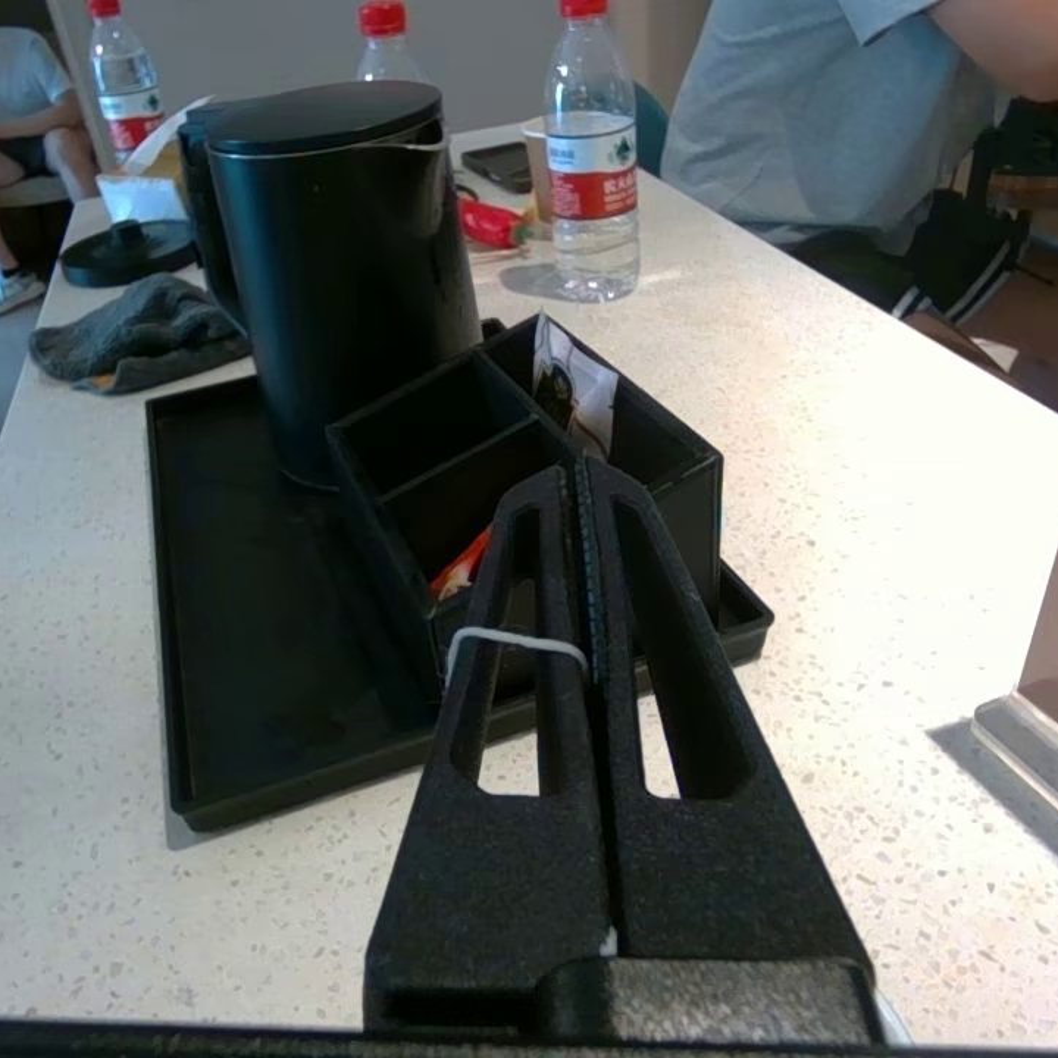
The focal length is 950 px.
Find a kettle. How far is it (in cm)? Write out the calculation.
Position in the image: (337, 266)
Edge pixels: (241, 302), (468, 263)
Apparent size = √((468 − 241)² + (302 − 263)²) = 230 px
Physical size ≈ 11.8 cm
Distance from the camera = focal length × physical size / apparent size = 950 × 11.8 / 230 = 48.7 cm
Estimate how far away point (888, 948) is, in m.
0.287
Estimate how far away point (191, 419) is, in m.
0.619
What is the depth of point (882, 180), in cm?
104.2
